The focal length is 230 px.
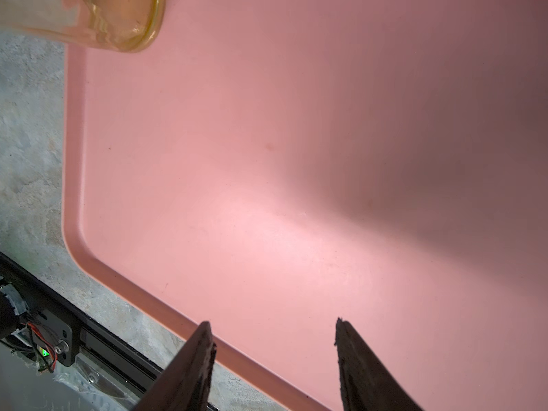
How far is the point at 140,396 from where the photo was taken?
249 mm

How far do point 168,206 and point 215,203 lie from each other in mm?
41

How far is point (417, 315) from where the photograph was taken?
0.144 metres

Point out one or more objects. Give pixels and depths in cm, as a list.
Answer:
- salmon-pink tray (255, 177): 15.0 cm

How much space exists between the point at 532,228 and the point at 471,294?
0.141 ft

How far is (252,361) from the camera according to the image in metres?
0.189

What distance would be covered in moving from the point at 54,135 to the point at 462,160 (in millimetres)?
295

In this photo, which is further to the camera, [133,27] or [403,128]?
[133,27]

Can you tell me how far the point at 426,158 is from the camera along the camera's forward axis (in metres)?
0.123

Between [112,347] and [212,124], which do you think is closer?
[212,124]

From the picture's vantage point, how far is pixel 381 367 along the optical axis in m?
0.071

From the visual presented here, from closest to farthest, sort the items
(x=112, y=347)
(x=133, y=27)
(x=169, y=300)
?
(x=133, y=27)
(x=169, y=300)
(x=112, y=347)

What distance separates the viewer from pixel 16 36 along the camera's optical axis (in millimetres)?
177

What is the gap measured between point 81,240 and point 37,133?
0.095m

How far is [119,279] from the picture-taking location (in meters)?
0.206

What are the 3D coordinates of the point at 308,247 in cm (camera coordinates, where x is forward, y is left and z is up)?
(15.2, -2.3, -2.6)

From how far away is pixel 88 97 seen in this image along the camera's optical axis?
171 millimetres

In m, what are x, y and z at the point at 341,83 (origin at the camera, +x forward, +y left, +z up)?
(0.125, -0.036, 0.061)
